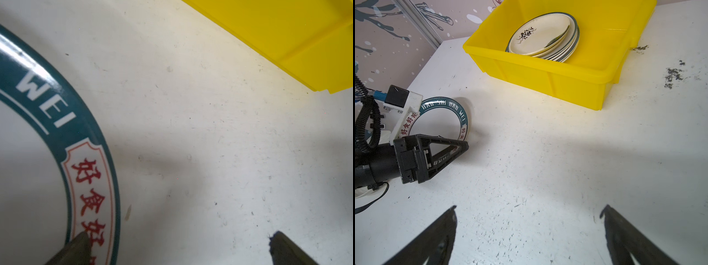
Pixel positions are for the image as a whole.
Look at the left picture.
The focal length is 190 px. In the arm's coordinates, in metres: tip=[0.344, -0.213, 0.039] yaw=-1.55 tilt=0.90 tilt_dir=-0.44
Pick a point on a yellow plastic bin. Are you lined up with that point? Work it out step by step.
Yellow plastic bin: pixel (317, 30)
Where the gripper would land if lowered straight down: (155, 233)
Error right in the image ≈ 0.137 m
Error up in the image ≈ 0.164 m
Image right, in the arm's axes = (cos(yaw), sin(yaw)) = (cos(-1.55), sin(-1.55)) = (0.021, -1.000)
Image up, in the arm's axes = (-sin(yaw), cos(yaw)) = (1.000, 0.021)
Move = error right × image right + error up × image up = 0.137 × (0.021, -1.000) + 0.164 × (1.000, 0.021) = (0.167, -0.134) m
New position = tip + move = (0.344, -0.213) + (0.167, -0.134) = (0.511, -0.347) m
Distance to move = √(0.167² + (-0.134)²) = 0.214 m
Lined up (within 0.02 m)? 0.214 ≥ 0.02, so no
